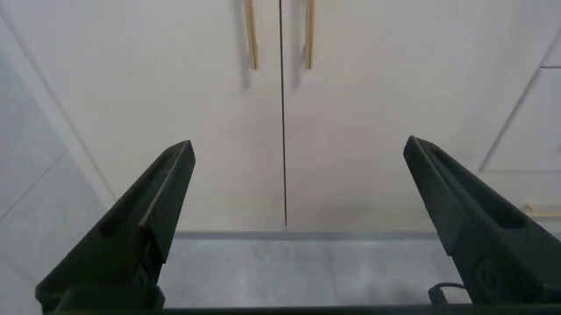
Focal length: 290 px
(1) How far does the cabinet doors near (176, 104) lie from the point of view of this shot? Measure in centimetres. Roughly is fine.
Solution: roughly 51 cm
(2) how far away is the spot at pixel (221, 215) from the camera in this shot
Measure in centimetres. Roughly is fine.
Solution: roughly 73 cm
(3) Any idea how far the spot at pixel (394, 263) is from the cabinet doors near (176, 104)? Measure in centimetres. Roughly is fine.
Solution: roughly 72 cm
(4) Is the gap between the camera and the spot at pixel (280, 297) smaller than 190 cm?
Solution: yes
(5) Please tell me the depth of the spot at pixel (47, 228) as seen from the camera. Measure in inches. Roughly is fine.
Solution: roughly 21 in
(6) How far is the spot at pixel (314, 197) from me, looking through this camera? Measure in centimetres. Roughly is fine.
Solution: roughly 68 cm
